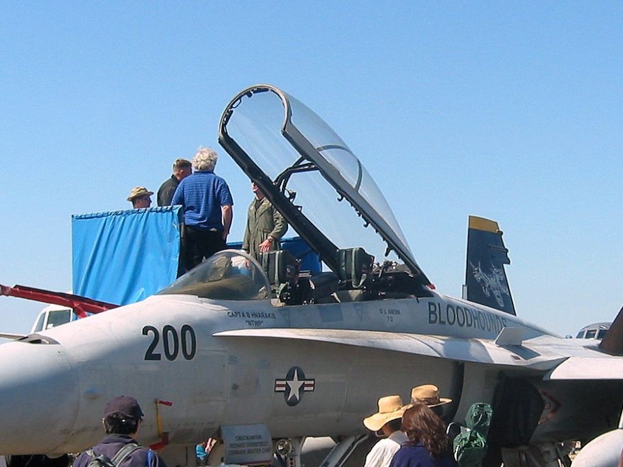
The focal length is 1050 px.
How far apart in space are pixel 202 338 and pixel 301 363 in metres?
1.14

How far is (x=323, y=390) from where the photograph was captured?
9614mm

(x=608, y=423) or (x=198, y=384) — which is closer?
(x=198, y=384)

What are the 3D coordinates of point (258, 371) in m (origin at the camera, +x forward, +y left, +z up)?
(9.01, 0.45, -1.19)

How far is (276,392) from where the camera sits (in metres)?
9.17

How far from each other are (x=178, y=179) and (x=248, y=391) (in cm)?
275

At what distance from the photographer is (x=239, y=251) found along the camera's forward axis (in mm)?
9480

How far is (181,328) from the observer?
8531 mm

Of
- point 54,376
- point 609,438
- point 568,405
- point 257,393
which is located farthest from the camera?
point 568,405

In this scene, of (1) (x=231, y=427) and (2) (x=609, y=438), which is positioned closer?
(1) (x=231, y=427)

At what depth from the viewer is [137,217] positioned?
1045 cm

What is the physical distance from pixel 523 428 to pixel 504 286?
5348 millimetres

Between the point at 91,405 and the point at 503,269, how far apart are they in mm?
10842

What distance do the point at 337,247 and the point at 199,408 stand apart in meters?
2.41

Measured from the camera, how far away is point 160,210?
33.5 ft

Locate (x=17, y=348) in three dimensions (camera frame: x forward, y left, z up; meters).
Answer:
(7.62, 2.08, -0.83)

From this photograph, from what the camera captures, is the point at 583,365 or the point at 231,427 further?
the point at 583,365

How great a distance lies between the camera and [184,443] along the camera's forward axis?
8781 millimetres

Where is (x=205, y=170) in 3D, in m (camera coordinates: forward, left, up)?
(10.05, 0.98, 0.58)

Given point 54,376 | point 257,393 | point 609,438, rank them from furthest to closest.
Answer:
point 609,438
point 257,393
point 54,376

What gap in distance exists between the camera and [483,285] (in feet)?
56.2

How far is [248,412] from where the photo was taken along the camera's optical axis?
8940 millimetres

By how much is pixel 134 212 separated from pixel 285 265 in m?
1.74
